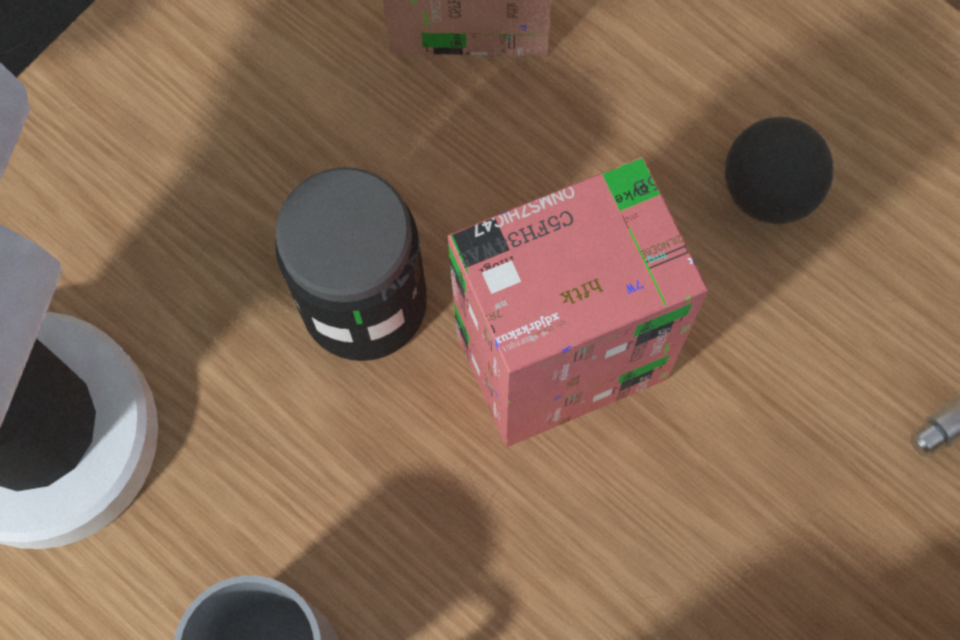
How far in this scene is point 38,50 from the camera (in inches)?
68.11

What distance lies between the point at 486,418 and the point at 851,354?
197mm

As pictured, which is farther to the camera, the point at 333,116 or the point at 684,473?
the point at 333,116

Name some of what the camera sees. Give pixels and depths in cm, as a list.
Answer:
- ball (779, 170): 78.3 cm
- plug (938, 429): 78.4 cm

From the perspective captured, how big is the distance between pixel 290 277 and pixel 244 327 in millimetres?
110

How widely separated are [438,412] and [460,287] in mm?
128

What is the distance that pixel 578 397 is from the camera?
0.75 m

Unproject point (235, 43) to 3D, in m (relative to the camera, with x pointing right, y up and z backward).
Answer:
(-0.138, 0.156, -0.865)

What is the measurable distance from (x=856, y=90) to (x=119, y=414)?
437 millimetres

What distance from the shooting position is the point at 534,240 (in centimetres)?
65.8

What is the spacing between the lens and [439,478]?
0.80 metres

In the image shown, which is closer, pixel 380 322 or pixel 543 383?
pixel 543 383

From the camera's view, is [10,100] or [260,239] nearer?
[10,100]

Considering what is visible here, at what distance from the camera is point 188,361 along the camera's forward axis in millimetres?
815

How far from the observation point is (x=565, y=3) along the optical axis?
0.87 meters

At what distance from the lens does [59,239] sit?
0.83 meters

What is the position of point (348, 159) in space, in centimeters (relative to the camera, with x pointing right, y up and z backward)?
(-7.3, 8.9, -84.5)

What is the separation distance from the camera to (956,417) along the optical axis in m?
0.78
